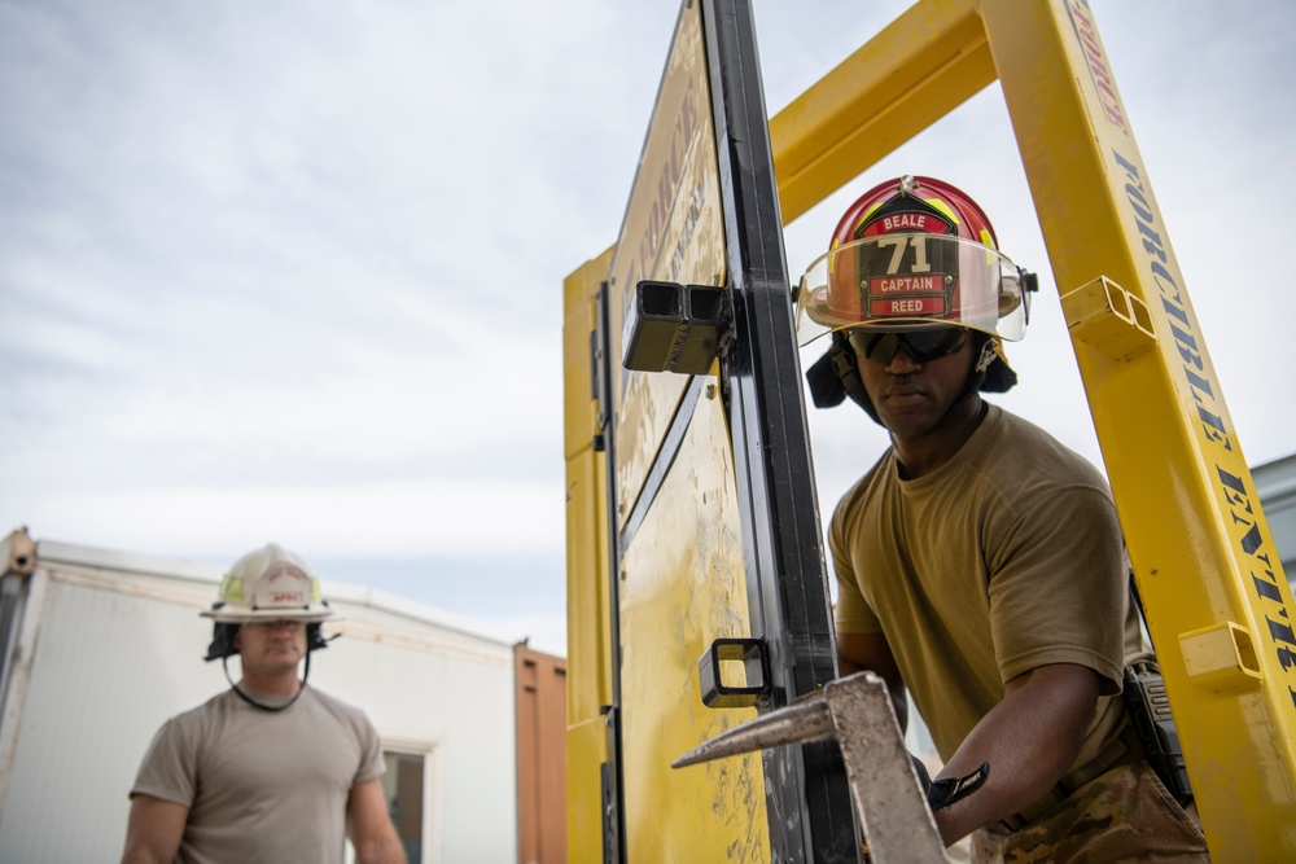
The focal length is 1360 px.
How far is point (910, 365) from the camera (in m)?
1.91
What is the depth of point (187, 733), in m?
2.67
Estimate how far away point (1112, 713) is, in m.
1.77
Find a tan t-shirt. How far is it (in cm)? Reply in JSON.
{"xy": [988, 574], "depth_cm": 178.9}
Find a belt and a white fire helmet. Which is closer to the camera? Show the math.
Belt: pixel (1081, 776), depth ≈ 176.1 cm
White fire helmet: pixel (270, 590), depth ≈ 311.6 cm
Depths: 176.1 < 311.6
Closer to the camera: belt
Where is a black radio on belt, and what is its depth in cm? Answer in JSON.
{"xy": [1156, 727], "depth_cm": 172.1}
